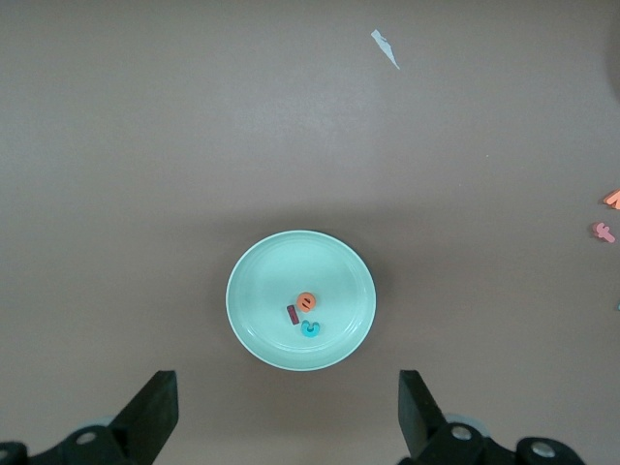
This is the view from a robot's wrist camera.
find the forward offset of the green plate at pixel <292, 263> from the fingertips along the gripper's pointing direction about 34.4 centimeters
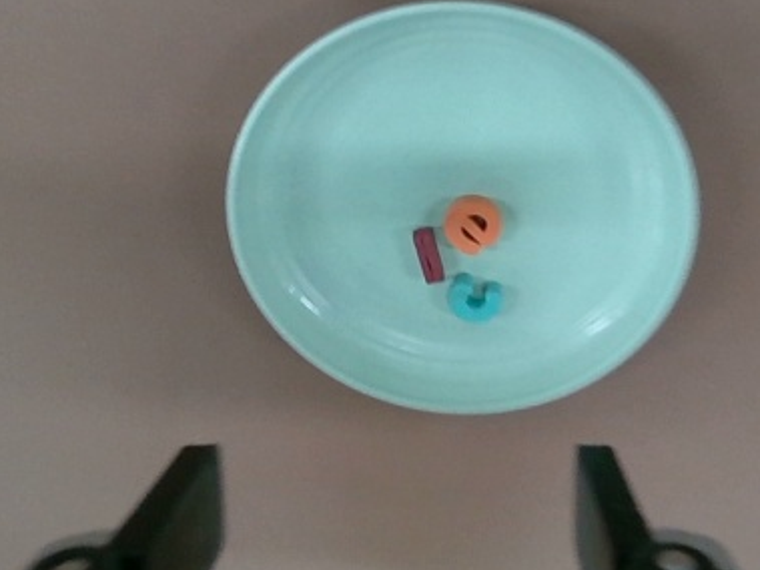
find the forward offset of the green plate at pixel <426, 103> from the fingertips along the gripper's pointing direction about 16.9 centimeters
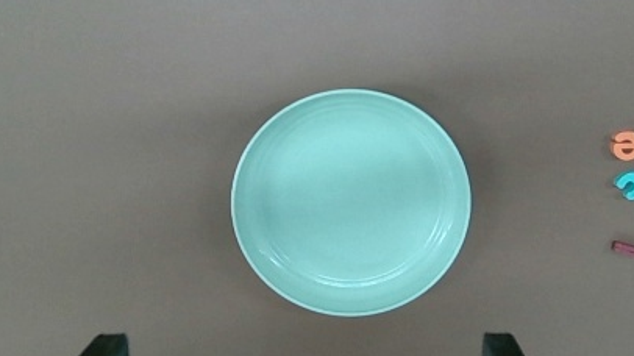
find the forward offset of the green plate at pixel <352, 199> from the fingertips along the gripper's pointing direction about 35.4 centimeters
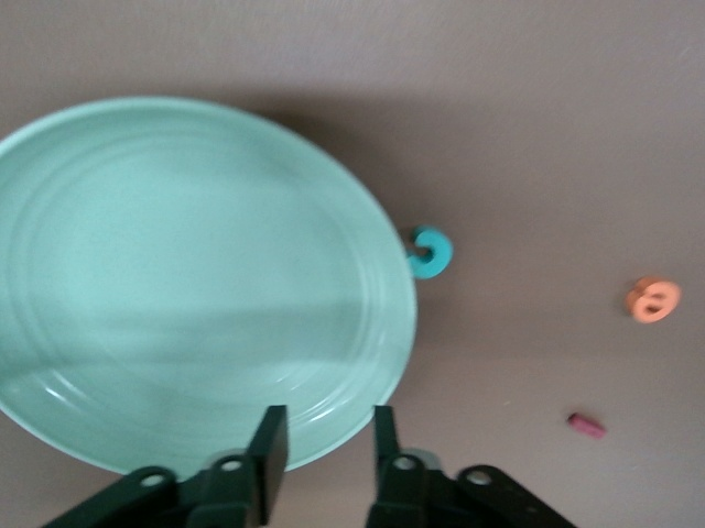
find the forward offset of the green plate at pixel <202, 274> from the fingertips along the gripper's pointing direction about 4.1 centimeters
